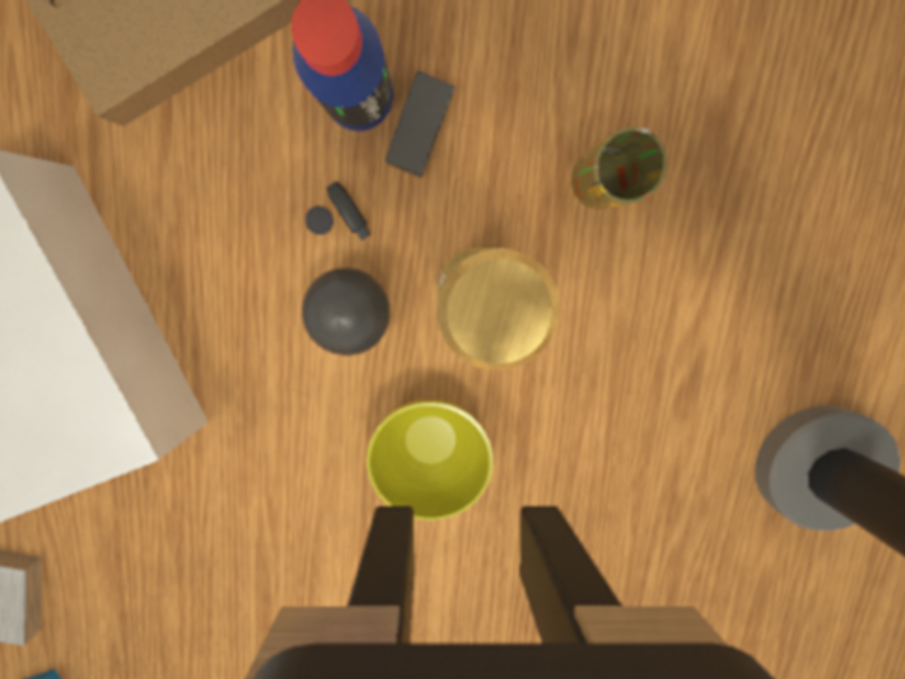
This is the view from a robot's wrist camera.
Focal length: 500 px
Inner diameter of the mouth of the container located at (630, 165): 4 centimeters
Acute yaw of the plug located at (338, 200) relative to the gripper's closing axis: 57 deg
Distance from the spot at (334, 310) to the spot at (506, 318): 12 centimeters
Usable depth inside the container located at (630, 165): 4 centimeters
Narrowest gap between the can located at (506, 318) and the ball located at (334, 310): 3 centimeters
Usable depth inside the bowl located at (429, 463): 4 centimeters
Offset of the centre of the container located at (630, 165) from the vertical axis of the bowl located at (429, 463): 21 centimeters
